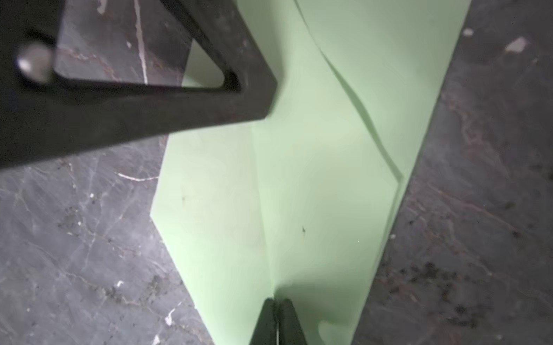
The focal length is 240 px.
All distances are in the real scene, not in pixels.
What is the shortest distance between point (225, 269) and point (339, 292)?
48mm

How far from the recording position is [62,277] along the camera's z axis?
0.380ft

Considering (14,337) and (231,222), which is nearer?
(231,222)

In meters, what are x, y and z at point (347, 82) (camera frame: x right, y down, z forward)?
(0.027, -0.032, 0.090)

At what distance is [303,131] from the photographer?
0.093m

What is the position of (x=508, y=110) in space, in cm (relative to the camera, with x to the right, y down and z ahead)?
(8.2, -2.0, 8.3)

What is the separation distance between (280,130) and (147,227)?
0.073 m

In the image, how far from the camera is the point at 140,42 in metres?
0.104

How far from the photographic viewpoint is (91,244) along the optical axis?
112 mm

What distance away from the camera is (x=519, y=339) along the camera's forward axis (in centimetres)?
8.5

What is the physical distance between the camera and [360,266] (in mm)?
92

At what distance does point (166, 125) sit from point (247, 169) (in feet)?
0.136

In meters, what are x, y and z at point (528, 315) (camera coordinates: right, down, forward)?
(0.092, 0.049, 0.084)

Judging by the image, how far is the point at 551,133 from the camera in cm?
8.1

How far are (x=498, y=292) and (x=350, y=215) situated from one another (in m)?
0.059

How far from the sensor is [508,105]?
8.2 cm

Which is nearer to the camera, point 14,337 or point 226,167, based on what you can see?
point 226,167

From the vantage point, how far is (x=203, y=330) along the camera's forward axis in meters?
0.105

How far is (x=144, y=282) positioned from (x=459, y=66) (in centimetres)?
15.4

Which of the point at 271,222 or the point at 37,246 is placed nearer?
the point at 271,222

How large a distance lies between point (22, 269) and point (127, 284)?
0.196 ft
